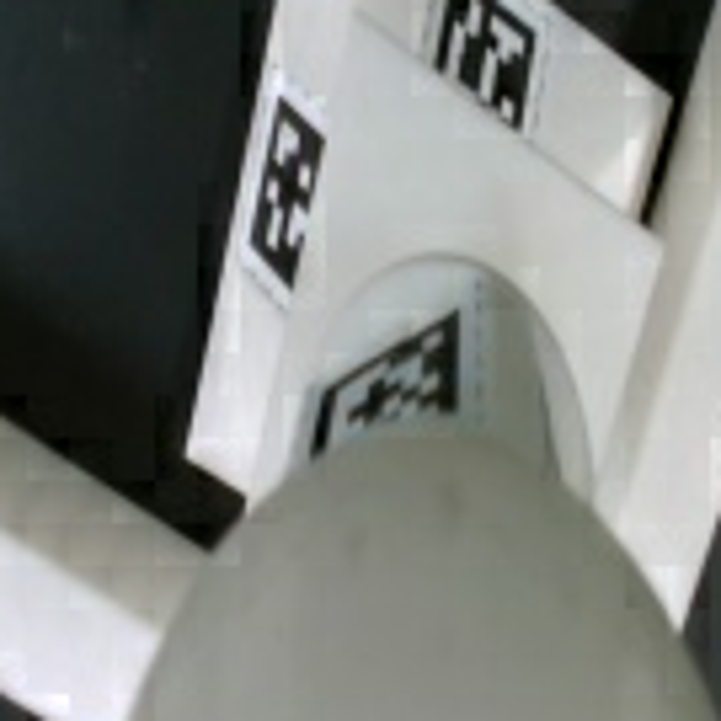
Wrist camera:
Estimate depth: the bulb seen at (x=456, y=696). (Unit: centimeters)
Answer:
Approx. 7.3 cm.
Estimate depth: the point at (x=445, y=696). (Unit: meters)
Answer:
Approx. 0.073 m.
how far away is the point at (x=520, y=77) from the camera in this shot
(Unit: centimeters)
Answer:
Approx. 18.5 cm.
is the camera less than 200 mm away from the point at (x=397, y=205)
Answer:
Yes.
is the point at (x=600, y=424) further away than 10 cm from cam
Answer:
Yes.
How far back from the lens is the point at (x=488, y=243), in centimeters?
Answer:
Approx. 14.1 cm.
